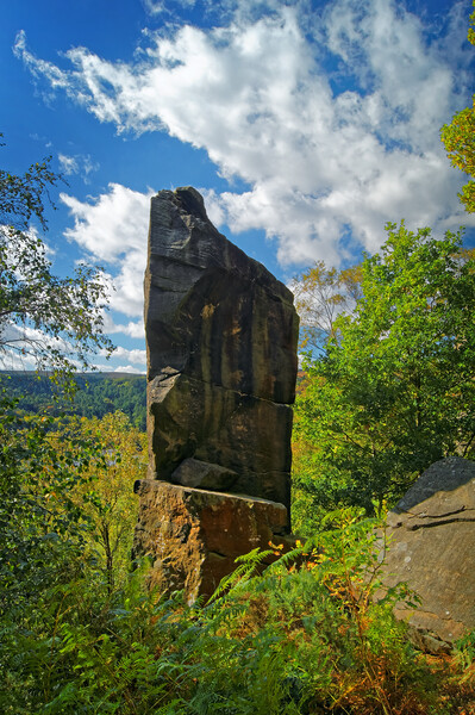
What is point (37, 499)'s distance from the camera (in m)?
4.21

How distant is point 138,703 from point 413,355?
1104 cm

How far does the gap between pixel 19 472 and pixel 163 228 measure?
5.76m

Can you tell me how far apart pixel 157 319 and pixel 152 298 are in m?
0.42

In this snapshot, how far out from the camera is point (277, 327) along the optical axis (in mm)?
9336

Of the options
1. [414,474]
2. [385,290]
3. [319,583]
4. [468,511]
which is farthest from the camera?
[385,290]

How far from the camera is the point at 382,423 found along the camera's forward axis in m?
11.9

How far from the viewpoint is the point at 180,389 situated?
25.6 feet

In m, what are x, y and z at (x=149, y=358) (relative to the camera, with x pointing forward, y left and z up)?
(8.11, 1.70, -0.01)

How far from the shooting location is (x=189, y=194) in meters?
9.20

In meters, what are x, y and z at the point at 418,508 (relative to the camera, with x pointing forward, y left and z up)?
(5.27, -2.26, -1.88)

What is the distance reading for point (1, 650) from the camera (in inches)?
87.4

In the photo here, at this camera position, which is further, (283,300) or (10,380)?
(283,300)

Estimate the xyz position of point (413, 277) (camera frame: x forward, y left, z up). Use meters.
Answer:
(13.45, -5.63, 2.57)

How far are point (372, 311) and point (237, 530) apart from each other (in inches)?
396

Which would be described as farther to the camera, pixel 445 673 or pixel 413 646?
pixel 413 646

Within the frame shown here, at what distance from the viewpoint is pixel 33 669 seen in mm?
2160

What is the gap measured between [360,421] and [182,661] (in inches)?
384

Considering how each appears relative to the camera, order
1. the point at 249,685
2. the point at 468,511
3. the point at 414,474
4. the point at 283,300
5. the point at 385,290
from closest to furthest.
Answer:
the point at 249,685
the point at 468,511
the point at 283,300
the point at 414,474
the point at 385,290

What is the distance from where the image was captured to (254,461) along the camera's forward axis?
27.6 feet

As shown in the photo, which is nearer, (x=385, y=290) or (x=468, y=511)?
(x=468, y=511)

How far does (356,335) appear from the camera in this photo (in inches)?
551

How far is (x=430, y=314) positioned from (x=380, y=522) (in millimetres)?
10023
